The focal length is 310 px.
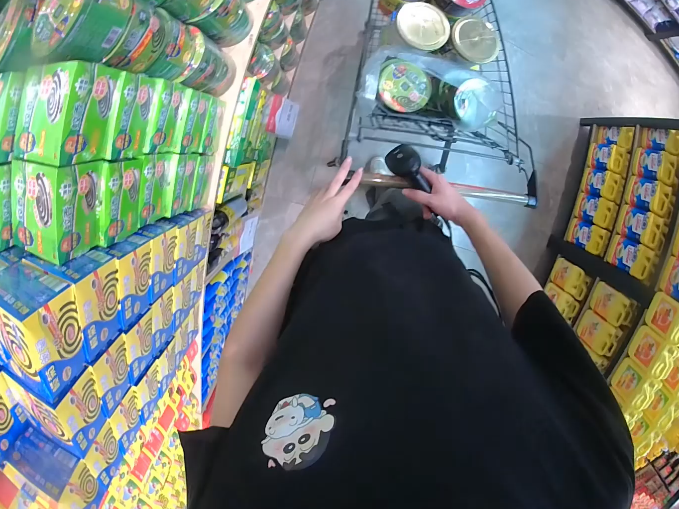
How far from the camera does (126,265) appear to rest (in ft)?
1.333

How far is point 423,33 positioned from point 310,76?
2.863ft

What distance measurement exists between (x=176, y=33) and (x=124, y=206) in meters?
0.324

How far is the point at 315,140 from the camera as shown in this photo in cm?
145.2

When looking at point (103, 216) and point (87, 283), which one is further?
point (103, 216)

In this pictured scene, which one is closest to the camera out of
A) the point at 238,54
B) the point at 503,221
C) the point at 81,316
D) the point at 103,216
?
the point at 81,316

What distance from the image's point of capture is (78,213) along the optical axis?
0.313 meters

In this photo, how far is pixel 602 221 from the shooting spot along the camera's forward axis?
117.6 centimetres

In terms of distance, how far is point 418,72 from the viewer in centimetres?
67.5

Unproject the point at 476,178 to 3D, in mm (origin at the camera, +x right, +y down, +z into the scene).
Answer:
(710, -390, 1448)

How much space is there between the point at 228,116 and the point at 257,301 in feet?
1.755

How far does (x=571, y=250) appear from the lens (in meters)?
1.486

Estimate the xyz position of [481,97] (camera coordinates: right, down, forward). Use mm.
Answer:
(326, -356, 580)

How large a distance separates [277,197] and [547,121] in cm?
168.0

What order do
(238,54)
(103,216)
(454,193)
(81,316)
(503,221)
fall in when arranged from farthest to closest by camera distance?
(503,221) → (238,54) → (454,193) → (103,216) → (81,316)

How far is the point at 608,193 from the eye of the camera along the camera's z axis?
3.744 ft

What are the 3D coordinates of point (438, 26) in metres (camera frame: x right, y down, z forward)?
(0.258, -0.585, 0.596)

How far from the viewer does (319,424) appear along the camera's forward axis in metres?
0.218

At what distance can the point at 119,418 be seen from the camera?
419 millimetres

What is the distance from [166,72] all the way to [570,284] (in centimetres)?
191.0

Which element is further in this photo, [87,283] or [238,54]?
[238,54]

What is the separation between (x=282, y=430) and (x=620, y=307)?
1520 millimetres
